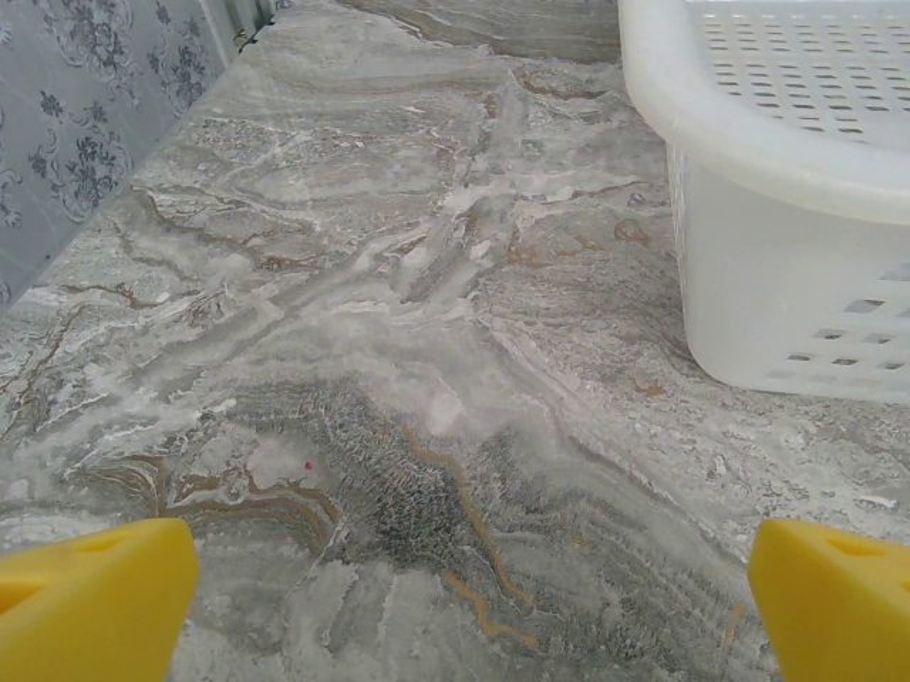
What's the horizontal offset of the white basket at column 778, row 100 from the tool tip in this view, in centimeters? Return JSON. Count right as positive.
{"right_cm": 14.9}
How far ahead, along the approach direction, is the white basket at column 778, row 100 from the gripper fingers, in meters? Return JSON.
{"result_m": 0.223}
